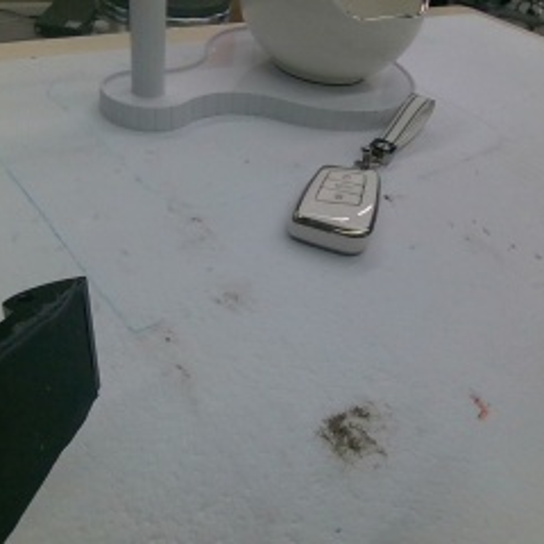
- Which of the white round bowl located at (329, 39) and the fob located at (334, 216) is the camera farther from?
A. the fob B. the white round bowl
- B
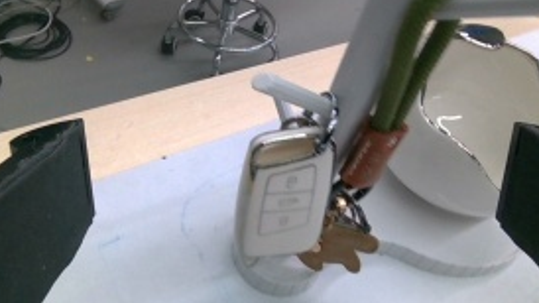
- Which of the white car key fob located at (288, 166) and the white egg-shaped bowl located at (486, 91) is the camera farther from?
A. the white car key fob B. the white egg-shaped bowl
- B
